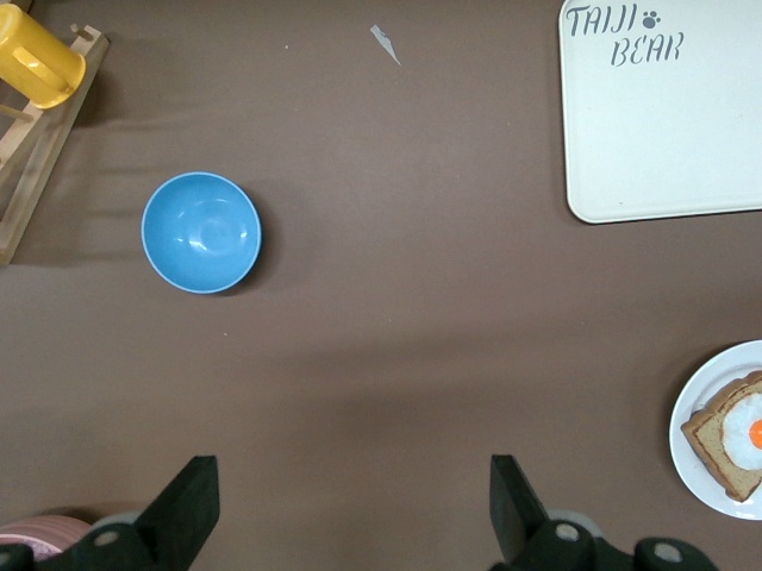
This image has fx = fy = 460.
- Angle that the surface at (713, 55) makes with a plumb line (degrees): 90°
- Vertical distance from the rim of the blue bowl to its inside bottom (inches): 1.7 inches
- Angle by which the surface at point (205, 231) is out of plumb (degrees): 79°
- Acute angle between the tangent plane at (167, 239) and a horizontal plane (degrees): 48°
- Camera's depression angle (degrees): 84°
